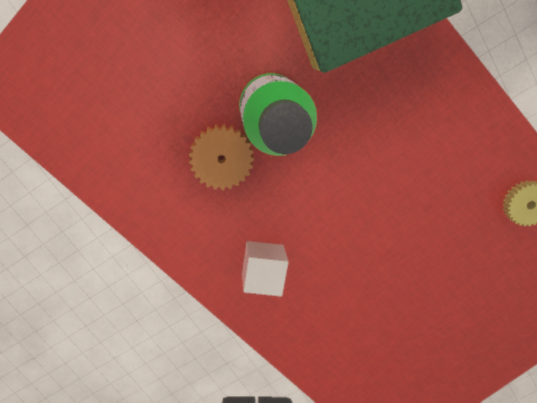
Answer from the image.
Prompt: Tell me the sideways distance I'd have to cover to line up with the cube at (264, 269). In mm, please. Return JSON. Count right as positive.
Response: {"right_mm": 25}

Prompt: Tell me the sideways distance I'd have to cover to line up with the gear at (217, 147). In mm, please. Return JSON. Count right as positive.
Response: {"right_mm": -12}

Prompt: Tell me the sideways distance I'd have to cover to line up with the bottle. In mm, please. Return JSON. Use signs: + is right.
Response: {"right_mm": 22}

Prompt: Tell me the sideways distance I'd have to cover to line up with the gear at (536, 204). In mm, please. Return JSON. Use signs: + is right.
Response: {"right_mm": 240}

